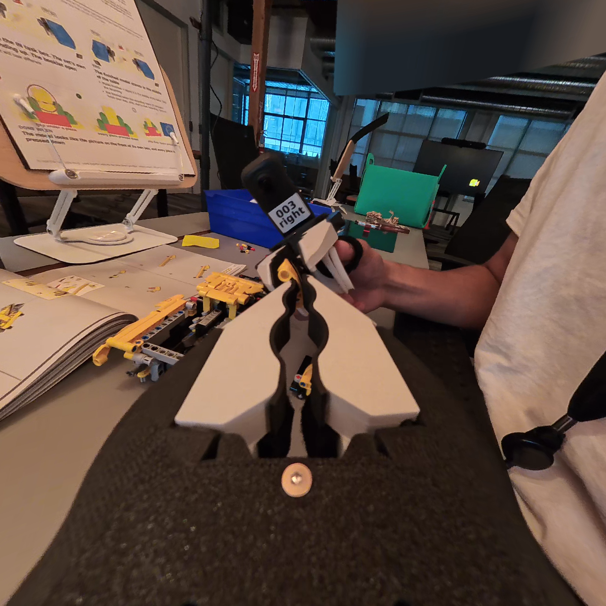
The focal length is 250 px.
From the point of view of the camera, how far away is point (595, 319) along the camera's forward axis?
21.5 centimetres

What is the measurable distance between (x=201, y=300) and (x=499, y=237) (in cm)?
126.9

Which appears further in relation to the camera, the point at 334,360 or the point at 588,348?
the point at 588,348

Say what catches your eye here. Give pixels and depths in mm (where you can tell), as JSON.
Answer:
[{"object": "blue parts bin", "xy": [236, 216], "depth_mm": 636}, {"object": "dark monitor", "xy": [455, 164]}, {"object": "half-built yellow model", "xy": [183, 323], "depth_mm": 280}]

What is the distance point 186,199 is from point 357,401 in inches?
196.84

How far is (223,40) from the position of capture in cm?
455.1

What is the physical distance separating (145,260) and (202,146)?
53.1 cm

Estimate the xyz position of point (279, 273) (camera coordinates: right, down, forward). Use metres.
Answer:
(-0.014, -0.019, 0.159)

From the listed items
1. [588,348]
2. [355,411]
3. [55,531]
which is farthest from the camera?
[588,348]

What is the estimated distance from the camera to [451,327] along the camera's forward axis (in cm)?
38.2

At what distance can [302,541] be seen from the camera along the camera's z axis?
0.138 ft

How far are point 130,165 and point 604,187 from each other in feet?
1.968

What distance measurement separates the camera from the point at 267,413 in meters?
0.069

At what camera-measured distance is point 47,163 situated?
0.333 meters

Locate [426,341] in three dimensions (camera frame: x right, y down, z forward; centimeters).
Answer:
(16.6, 5.1, 34.2)

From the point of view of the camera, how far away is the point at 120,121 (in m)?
0.422

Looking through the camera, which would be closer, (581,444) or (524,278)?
(581,444)

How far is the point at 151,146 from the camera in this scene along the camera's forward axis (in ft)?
1.536
